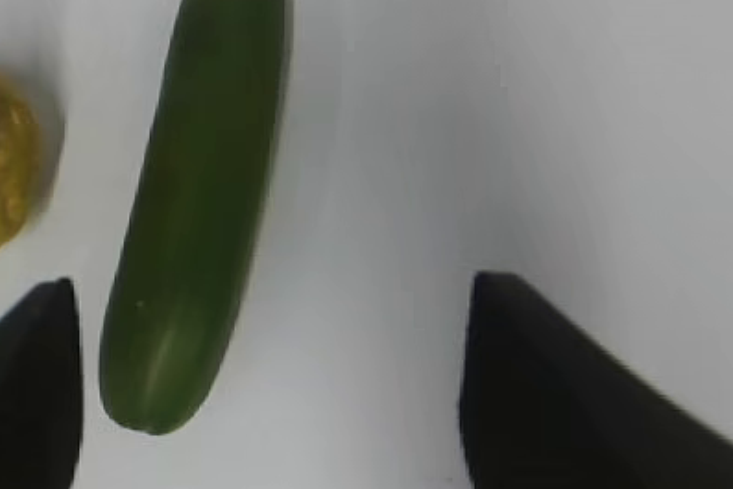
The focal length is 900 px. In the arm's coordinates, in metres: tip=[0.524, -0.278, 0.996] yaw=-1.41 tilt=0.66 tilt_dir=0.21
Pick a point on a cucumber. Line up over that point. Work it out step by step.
Cucumber: at (196, 183)
Where the gripper would land: (285, 353)
Offset right in the picture ≈ -0.028 m
Offset up in the picture ≈ 0.055 m
Picture right, in the arm's axes = (cos(yaw), sin(yaw)) = (cos(-1.41), sin(-1.41)) = (0.160, -0.987)
Picture up, in the arm's axes = (-sin(yaw), cos(yaw)) = (0.987, 0.160)
Move = offset right × picture right + offset up × picture up = -0.028 × (0.160, -0.987) + 0.055 × (0.987, 0.160) = (0.050, 0.036) m
Target = tip + move = (0.524, -0.278) + (0.050, 0.036) = (0.574, -0.242) m
Distance to move = √(0.050² + 0.036²) = 0.062 m
Lined up before moving (within 0.02 m)? 0.062 ≥ 0.02, so no
